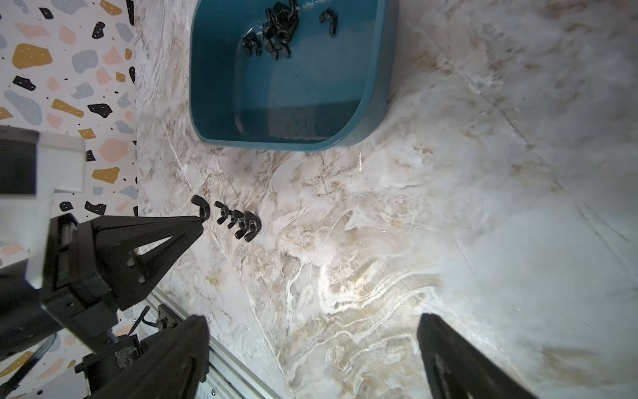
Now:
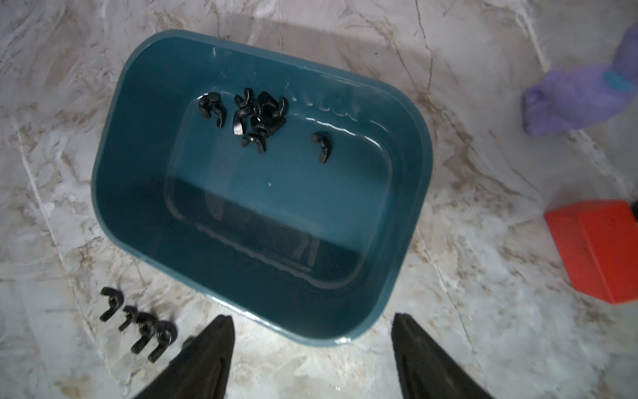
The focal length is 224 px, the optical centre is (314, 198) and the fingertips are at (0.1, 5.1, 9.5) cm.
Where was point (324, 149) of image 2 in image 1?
[331, 22]
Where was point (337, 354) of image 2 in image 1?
[377, 199]
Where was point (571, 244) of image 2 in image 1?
out of view
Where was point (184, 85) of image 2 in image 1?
[230, 34]
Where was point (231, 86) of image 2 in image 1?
[259, 17]
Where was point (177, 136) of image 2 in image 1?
[235, 77]
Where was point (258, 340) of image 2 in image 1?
[312, 210]
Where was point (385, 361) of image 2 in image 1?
[425, 191]
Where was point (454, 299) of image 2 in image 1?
[492, 97]
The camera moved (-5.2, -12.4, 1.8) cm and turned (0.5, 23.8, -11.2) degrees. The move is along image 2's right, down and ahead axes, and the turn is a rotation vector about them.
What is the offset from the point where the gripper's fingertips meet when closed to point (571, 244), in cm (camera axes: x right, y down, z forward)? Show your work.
Match in image 1: out of view, so can't triangulate
Depth by eye ~ 15.6 cm
Right of the camera = (x - centre x) * depth / focal length = (571 - 314) * 15.6 / 224 = 17.9 cm
Down from the camera = (y - centre y) * depth / focal length = (244 - 198) * 15.6 / 224 = 3.2 cm
From the fingertips = (right, down, depth) - fingertips = (17.9, 3.2, 15.6) - (0.1, 5.1, 9.5) = (17.8, -1.9, 6.1) cm
If I closed now, would that point be between the fingertips? no
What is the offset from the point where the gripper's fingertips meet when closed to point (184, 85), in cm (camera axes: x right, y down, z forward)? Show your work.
Match in image 1: (230, 34)
Lens distortion: small
Corrected for the turn = (230, 34) rotated by (-0.5, -23.8, 11.2) degrees = (146, -32)
Shift in y = -32 - 85 = -117 px
Pixels from centre = -32 - 198 = -230 px
Depth = (focal length * move down - pixels from centre * move ahead) / shift = (224 * (-12.4) - (-230) * 1.8) / (-117) = (-2777.6 - (-414)) / (-117) = -2363.6 / (-117) = 20.2 cm
Right of the camera ~ -11.7 cm
Down from the camera ~ -9.5 cm
From the fingertips = (right, down, depth) - fingertips = (-11.7, -9.5, 20.2) - (0.1, 5.1, 9.5) = (-11.8, -14.6, 10.7) cm
If I closed now, would that point be between the fingertips? no
